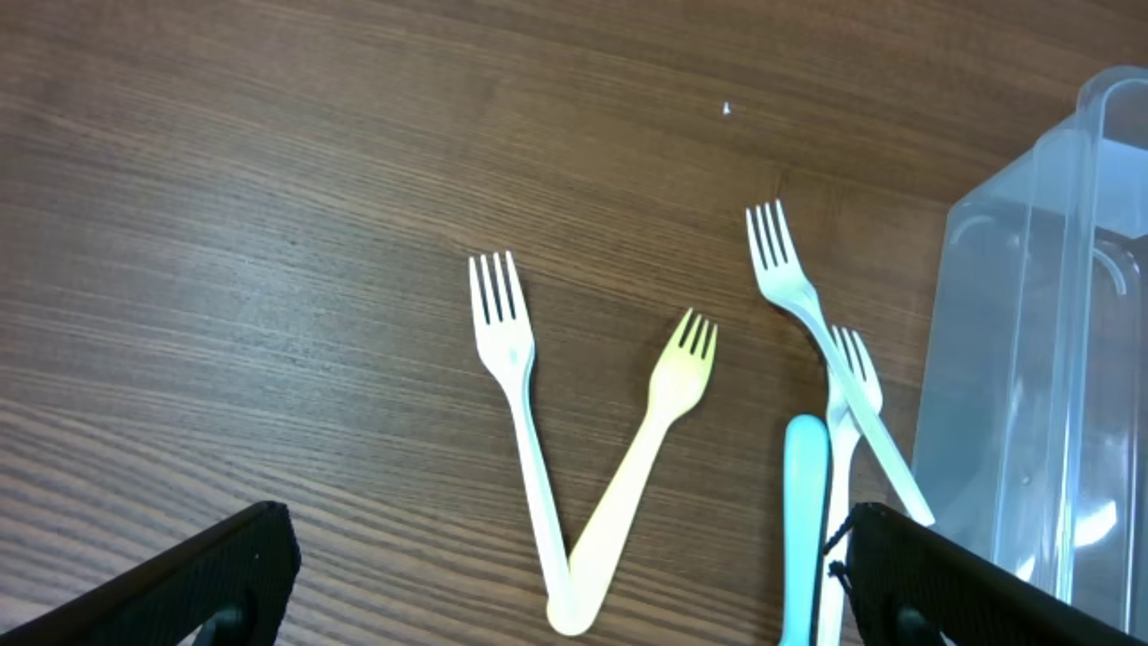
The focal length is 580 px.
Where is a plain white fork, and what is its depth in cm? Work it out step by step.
Pixel: (504, 334)
Endpoints: (493, 283), (562, 610)
Span in the image = sqrt((562 - 493)^2 + (610 - 283)^2) = 334 px
Physical span ≈ 15.0 cm
Distance = focal length * physical span / span in the image = 580 * 15.0 / 334 = 26.0 cm
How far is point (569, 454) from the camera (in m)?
0.270
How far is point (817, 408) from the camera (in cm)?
29.1
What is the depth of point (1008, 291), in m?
0.254
